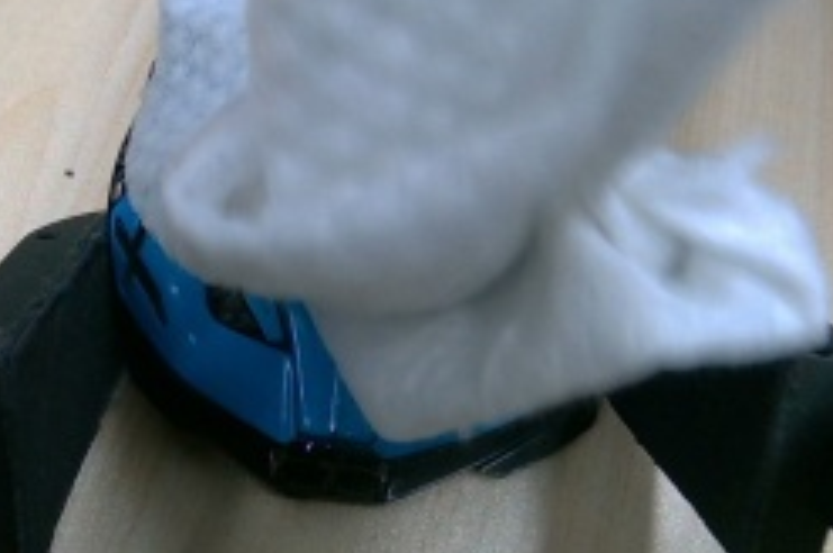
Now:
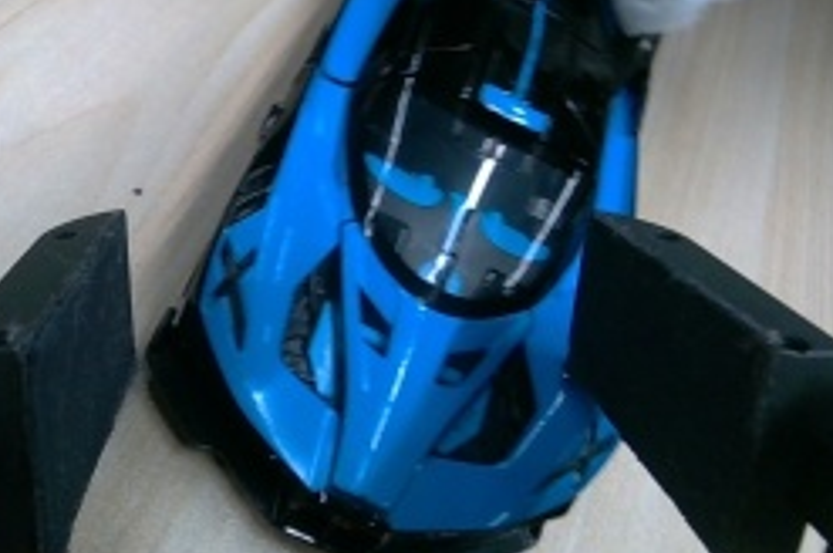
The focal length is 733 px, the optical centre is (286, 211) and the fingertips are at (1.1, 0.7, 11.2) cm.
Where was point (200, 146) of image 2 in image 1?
[126, 109]
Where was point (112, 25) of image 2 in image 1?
[23, 18]
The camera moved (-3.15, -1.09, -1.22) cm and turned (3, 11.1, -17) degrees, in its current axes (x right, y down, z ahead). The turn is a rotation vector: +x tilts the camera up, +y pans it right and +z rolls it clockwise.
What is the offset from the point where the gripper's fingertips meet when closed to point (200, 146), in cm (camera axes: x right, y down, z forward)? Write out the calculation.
Same point in image 1: (126, 109)
Lens distortion: small
Corrected for the turn = (126, 109) rotated by (-3, -11.1, 17) degrees = (7, 77)
Shift in x = 7 - 200 = -193 px
Pixels from centre = 7 - 286 = -279 px
Depth = (focal length * move right - pixels from centre * move ahead) / shift = (733 * (-3.15) - (-279) * (-1.22)) / (-193) = (-2308.95 - 340.38) / (-193) = -2649.33 / (-193) = 13.7 cm
Right of the camera = (x - centre x) * depth / focal length = (200 - 286) * 13.7 / 733 = -1.6 cm
Down from the camera = (y - centre y) * depth / focal length = (146 - 211) * 13.7 / 733 = -1.2 cm
Offset = (right, down, depth) - fingertips = (-1.6, -1.2, 13.7) - (1.1, 0.7, 11.2) = (-2.7, -1.9, 2.5) cm
Between the fingers? no
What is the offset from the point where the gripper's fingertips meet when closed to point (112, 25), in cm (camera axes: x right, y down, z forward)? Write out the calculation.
Same point in image 1: (23, 18)
Lens distortion: small
Corrected for the turn = (23, 18) rotated by (-3, -11.1, 17) degrees = (-73, -51)
Shift in x = -73 - 112 = -185 px
Pixels from centre = -73 - 286 = -359 px
Depth = (focal length * move right - pixels from centre * move ahead) / shift = (733 * (-3.15) - (-359) * (-1.22)) / (-185) = (-2308.95 - 437.98) / (-185) = -2746.93 / (-185) = 14.8 cm
Right of the camera = (x - centre x) * depth / focal length = (112 - 286) * 14.8 / 733 = -3.5 cm
Down from the camera = (y - centre y) * depth / focal length = (25 - 211) * 14.8 / 733 = -3.8 cm
Offset = (right, down, depth) - fingertips = (-3.5, -3.8, 14.8) - (1.1, 0.7, 11.2) = (-4.6, -4.5, 3.6) cm
Between the fingers? no
